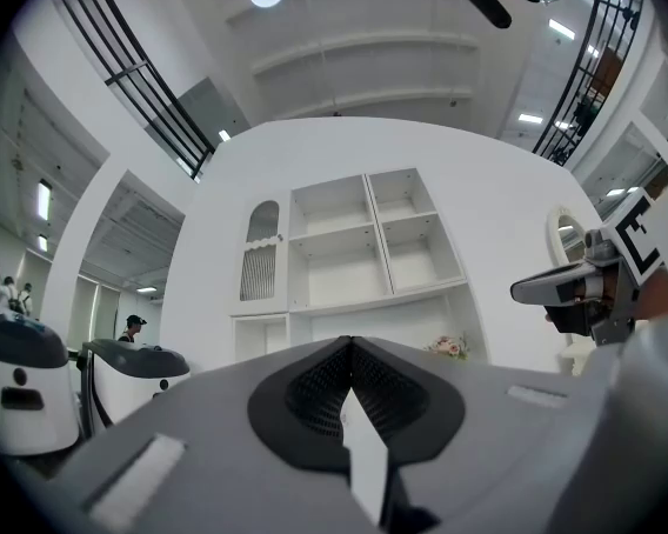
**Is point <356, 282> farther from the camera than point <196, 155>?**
no

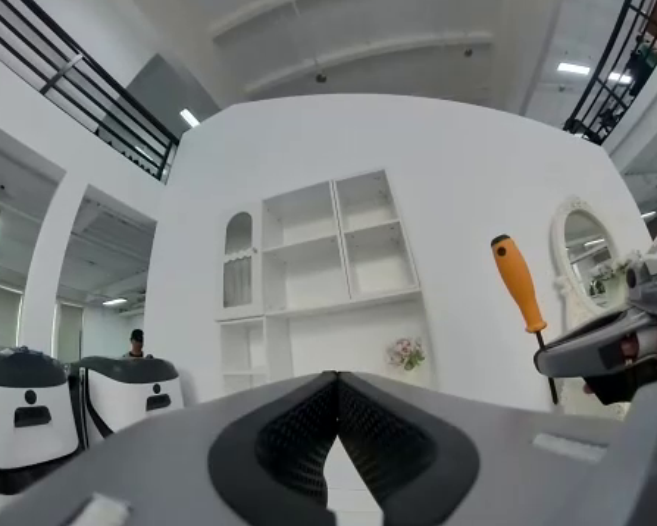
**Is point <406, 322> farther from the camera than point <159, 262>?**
no

